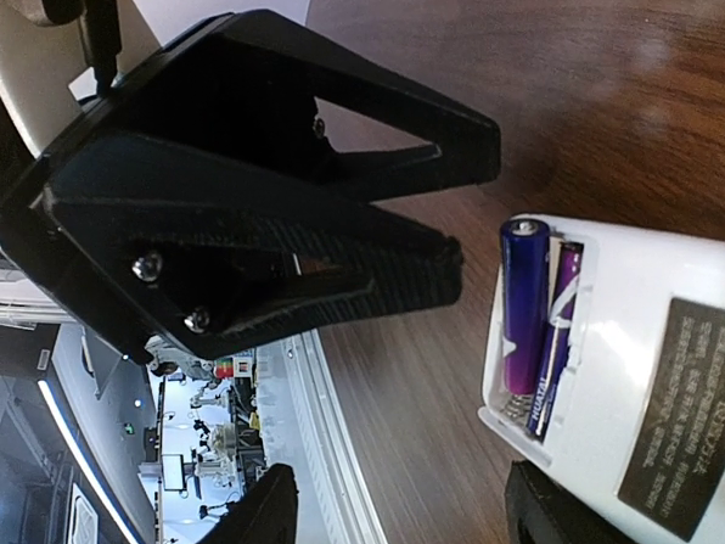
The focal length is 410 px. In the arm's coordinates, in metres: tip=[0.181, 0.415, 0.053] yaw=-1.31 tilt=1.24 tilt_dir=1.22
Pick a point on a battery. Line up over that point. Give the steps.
Battery: at (523, 236)
Spot straight below the gripper: (523, 460)
Error right in the image: about 0.032 m
Error up in the image: about 0.057 m
Image right, in the arm's axes = (cos(yaw), sin(yaw)) = (cos(-1.31), sin(-1.31)) = (0.258, -0.966)
Image up, in the arm's axes = (-sin(yaw), cos(yaw)) = (0.966, 0.258)
Move = error right * image right + error up * image up = 0.032 * (0.258, -0.966) + 0.057 * (0.966, 0.258) = (0.063, -0.016) m
New position = tip + move = (0.181, 0.415) + (0.063, -0.016) = (0.244, 0.399) m
Length of the move = sqrt(0.063^2 + (-0.016)^2) = 0.065 m
Lined up to begin with (within 0.02 m)? 0.065 >= 0.02, so no
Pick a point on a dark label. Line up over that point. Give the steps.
Dark label: at (712, 346)
Spot straight below the gripper: (523, 460)
Error right in the image: about 0.065 m
Error up in the image: about 0.034 m
Image right, in the arm's axes = (cos(yaw), sin(yaw)) = (cos(-1.31), sin(-1.31)) = (0.258, -0.966)
Image up, in the arm's axes = (-sin(yaw), cos(yaw)) = (0.966, 0.258)
Move = error right * image right + error up * image up = 0.065 * (0.258, -0.966) + 0.034 * (0.966, 0.258) = (0.050, -0.054) m
New position = tip + move = (0.181, 0.415) + (0.050, -0.054) = (0.231, 0.361) m
Length of the move = sqrt(0.050^2 + (-0.054)^2) = 0.074 m
Lined up to begin with (within 0.02 m)? 0.074 >= 0.02, so no
